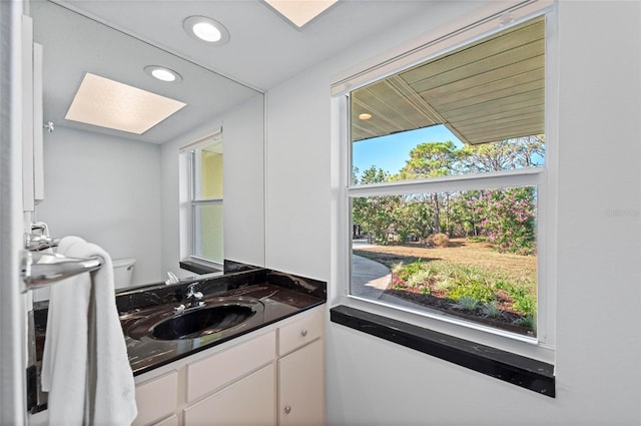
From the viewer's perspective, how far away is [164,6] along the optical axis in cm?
125

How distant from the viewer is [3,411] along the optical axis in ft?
0.79

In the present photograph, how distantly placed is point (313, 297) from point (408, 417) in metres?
0.77

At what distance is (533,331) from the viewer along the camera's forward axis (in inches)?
43.1

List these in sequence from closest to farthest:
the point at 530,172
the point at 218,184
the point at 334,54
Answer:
the point at 530,172 → the point at 334,54 → the point at 218,184

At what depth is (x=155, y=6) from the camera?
1247 millimetres

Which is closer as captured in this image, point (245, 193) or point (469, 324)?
point (469, 324)

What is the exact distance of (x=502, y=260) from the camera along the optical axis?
3.86 feet

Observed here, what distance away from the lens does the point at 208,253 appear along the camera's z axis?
1.86 metres

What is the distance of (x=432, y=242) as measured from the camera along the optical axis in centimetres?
137

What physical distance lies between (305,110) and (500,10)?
1081mm

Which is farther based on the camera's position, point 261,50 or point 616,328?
point 261,50

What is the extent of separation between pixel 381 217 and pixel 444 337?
2.22ft

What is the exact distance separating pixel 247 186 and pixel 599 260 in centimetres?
186

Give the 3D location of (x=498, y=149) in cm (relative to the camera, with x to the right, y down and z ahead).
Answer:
(78, -28, 118)

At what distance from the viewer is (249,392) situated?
4.08 feet

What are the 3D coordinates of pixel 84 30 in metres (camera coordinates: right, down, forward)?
(-1.14, -0.88, 1.30)

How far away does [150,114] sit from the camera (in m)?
1.56

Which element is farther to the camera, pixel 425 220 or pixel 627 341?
pixel 425 220

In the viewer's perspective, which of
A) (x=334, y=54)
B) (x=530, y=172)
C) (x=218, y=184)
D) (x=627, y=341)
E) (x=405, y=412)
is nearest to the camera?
(x=627, y=341)

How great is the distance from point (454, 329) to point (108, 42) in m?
2.22

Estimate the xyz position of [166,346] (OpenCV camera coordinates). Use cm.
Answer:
(-61, 53, 106)

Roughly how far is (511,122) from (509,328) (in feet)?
2.90
